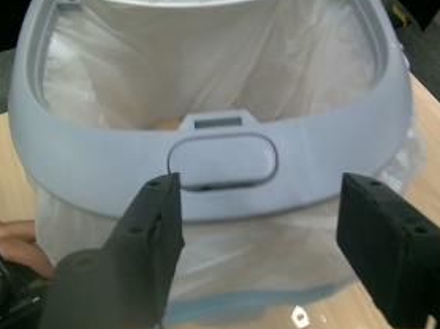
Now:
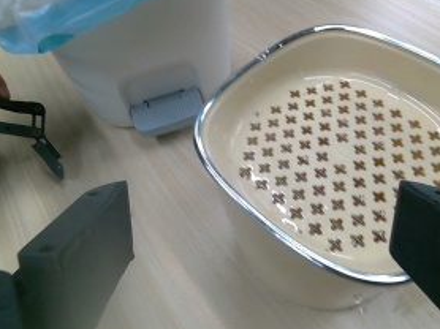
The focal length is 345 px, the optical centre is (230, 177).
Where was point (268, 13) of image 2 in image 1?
hidden
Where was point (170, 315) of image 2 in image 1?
out of view
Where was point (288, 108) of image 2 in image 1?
out of view
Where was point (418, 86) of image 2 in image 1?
out of view
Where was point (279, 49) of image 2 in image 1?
out of view
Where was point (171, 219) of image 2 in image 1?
out of view
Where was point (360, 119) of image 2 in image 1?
out of view
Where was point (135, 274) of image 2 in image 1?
out of view
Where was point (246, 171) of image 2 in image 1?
out of view
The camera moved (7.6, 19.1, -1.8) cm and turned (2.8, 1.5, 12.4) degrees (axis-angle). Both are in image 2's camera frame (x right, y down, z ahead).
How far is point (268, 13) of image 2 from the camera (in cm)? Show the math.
In image 1: hidden, so can't triangulate
Estimated depth ~ 44.6 cm
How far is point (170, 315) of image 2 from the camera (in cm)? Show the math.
In image 1: out of view, so can't triangulate
Estimated depth ~ 25.9 cm
